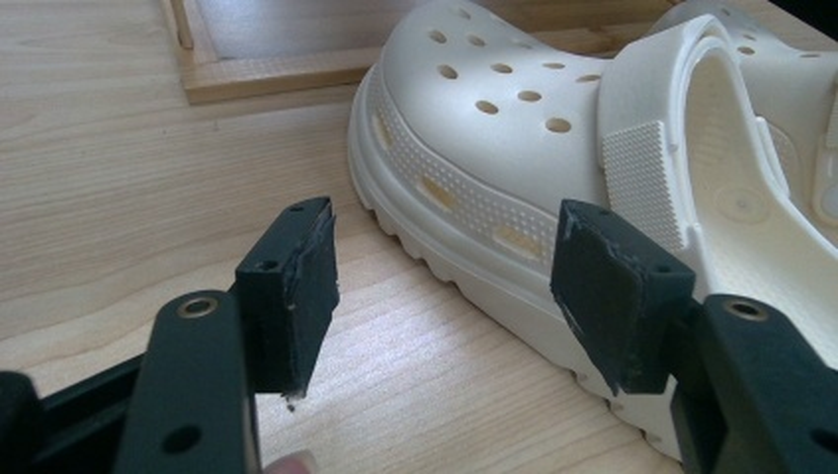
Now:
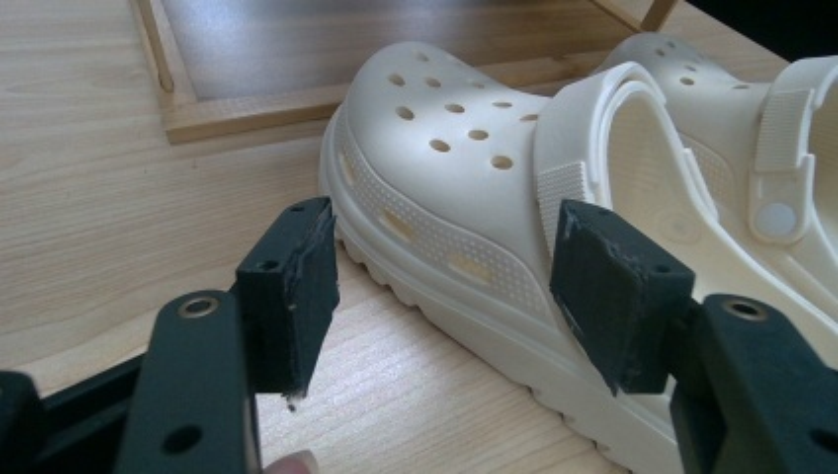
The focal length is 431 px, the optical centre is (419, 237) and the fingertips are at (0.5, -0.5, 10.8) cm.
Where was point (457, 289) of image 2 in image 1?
[502, 263]
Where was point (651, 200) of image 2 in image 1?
[712, 175]
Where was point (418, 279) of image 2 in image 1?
[457, 252]
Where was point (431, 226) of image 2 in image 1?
[476, 195]
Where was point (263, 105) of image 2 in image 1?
[288, 67]
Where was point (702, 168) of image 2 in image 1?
[774, 140]
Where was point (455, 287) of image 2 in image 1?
[499, 261]
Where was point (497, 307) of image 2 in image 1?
[544, 283]
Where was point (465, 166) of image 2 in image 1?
[516, 130]
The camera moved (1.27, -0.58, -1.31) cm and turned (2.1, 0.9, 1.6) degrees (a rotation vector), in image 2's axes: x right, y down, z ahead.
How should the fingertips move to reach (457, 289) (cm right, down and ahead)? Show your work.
Match in image 1: (502, 263)
Lens distortion: small
Corrected for the turn = (502, 263) rotated by (-2.1, -0.9, -1.6) degrees = (496, 277)
Disparity in x = 496 - 457 = 39 px
Pixels from centre = 496 - 419 = 77 px
Depth = (focal length * move right - pixels from centre * move ahead) / disparity = (431 * 1.27 - 77 * (-1.31)) / 39 = (547.37 - (-100.87)) / 39 = 648.24 / 39 = 16.6 cm
Right of the camera = (x - centre x) * depth / focal length = (457 - 419) * 16.6 / 431 = 1.5 cm
Down from the camera = (y - centre y) * depth / focal length = (289 - 237) * 16.6 / 431 = 2.0 cm
From the fingertips = (right, down, depth) - fingertips = (1.5, 2.0, 16.6) - (0.5, -0.5, 10.8) = (1.0, 2.5, 5.8) cm
Is that point where the fingertips would close? no
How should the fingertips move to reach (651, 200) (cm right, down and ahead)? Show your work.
Match in image 1: (712, 175)
Lens distortion: small
Corrected for the turn = (712, 175) rotated by (-2.1, -0.9, -1.6) degrees = (699, 184)
Disparity in x = 699 - 651 = 48 px
Pixels from centre = 699 - 419 = 280 px
Depth = (focal length * move right - pixels from centre * move ahead) / disparity = (431 * 1.27 - 280 * (-1.31)) / 48 = (547.37 - (-366.8)) / 48 = 914.17 / 48 = 19.0 cm
Right of the camera = (x - centre x) * depth / focal length = (651 - 419) * 19.0 / 431 = 10.2 cm
Down from the camera = (y - centre y) * depth / focal length = (200 - 237) * 19.0 / 431 = -1.6 cm
From the fingertips = (right, down, depth) - fingertips = (10.2, -1.6, 19.0) - (0.5, -0.5, 10.8) = (9.7, -1.1, 8.2) cm
Is that point where the fingertips would close? no
